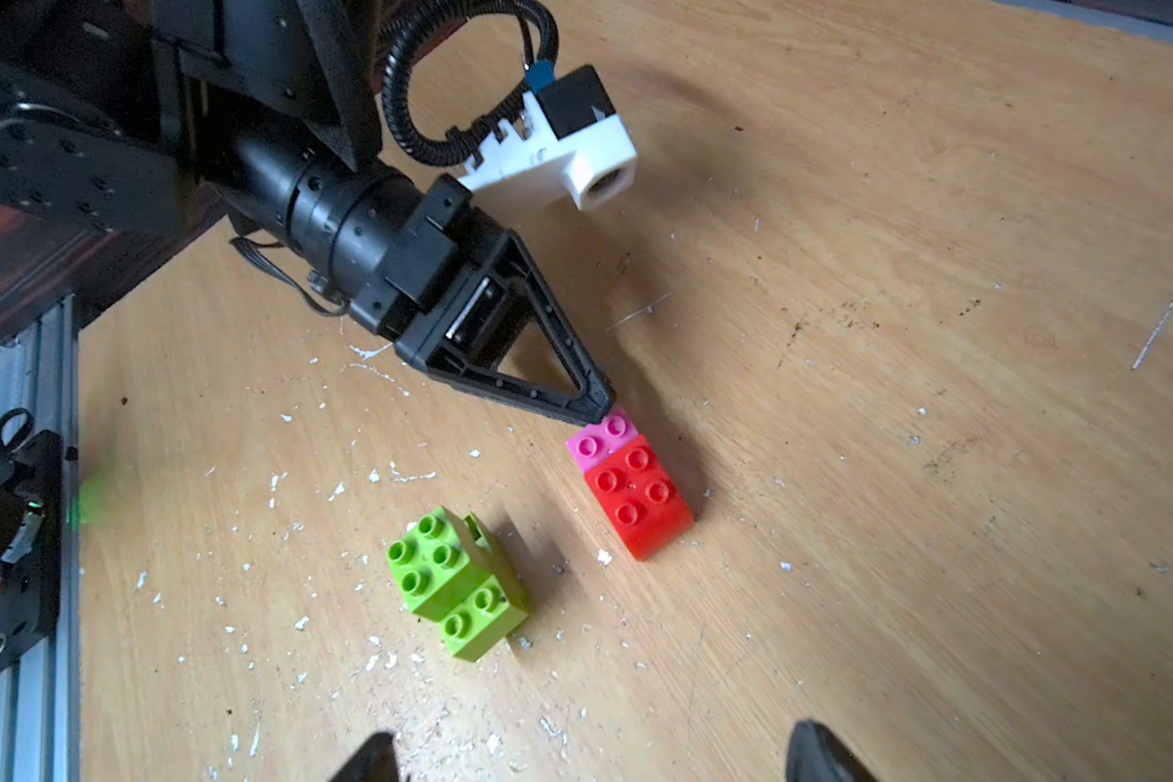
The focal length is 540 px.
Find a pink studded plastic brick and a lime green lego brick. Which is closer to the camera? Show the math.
Pink studded plastic brick: pixel (603, 437), depth ~ 25.3 cm
Lime green lego brick: pixel (485, 619), depth ~ 22.5 cm
Comparison: 22.5 < 25.3
Closer to the camera: lime green lego brick
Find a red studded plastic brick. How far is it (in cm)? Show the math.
Pixel: (646, 508)
Edge pixels: (612, 457), (667, 542)
Apparent size = sqrt((667 - 612)**2 + (542 - 457)**2) = 101 px
Real size ~ 4.4 cm
Distance from the camera = focal length * real size / apparent size = 540 * 4.4 / 101 = 23.5 cm
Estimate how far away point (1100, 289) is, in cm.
24.0
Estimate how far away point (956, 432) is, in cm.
23.2
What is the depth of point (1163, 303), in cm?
22.9
